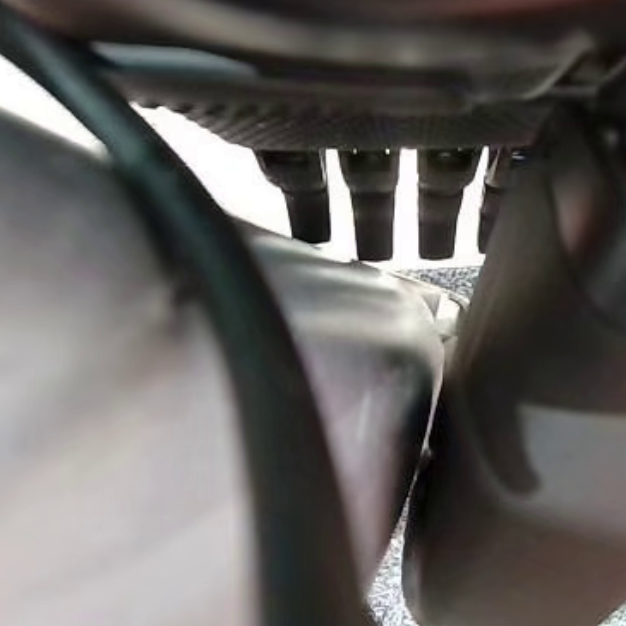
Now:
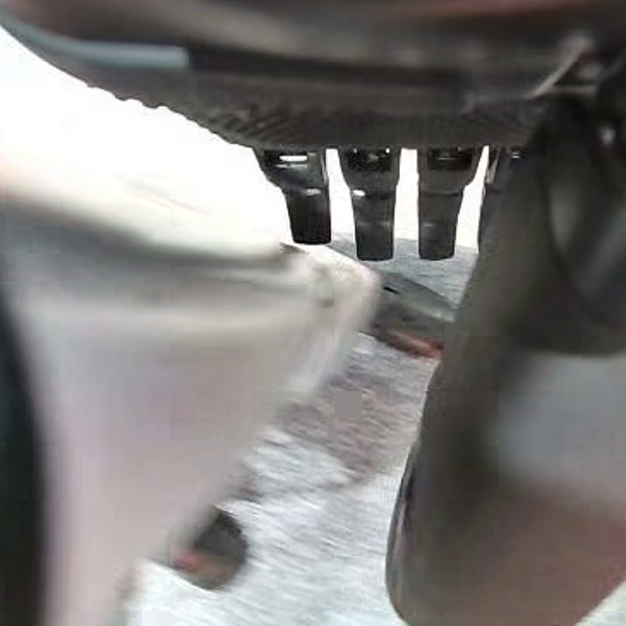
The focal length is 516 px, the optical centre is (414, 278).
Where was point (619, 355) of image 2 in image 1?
moved
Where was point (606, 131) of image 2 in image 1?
on the gripper
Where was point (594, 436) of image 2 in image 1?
moved
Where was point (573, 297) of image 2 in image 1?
on the gripper
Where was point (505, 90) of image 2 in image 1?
on the gripper
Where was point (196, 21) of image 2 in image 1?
on the gripper
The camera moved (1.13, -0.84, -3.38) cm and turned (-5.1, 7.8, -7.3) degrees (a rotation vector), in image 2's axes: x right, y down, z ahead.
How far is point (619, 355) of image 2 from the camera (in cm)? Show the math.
In image 1: it moved, so can't triangulate
Depth ≈ 6.2 cm
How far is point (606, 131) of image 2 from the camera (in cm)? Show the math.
In image 1: it moves with the camera, so can't triangulate
Depth ≈ 5.8 cm
